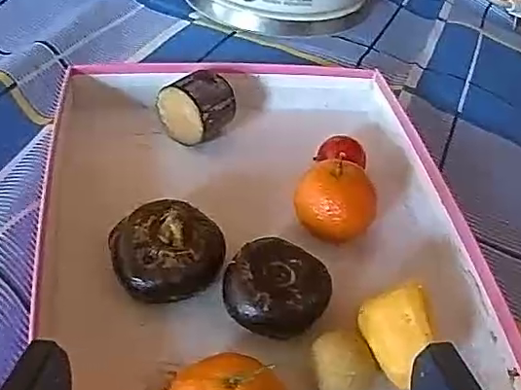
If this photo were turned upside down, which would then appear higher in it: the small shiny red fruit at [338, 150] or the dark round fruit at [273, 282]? the dark round fruit
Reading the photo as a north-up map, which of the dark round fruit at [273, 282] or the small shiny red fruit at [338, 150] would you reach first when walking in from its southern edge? the dark round fruit
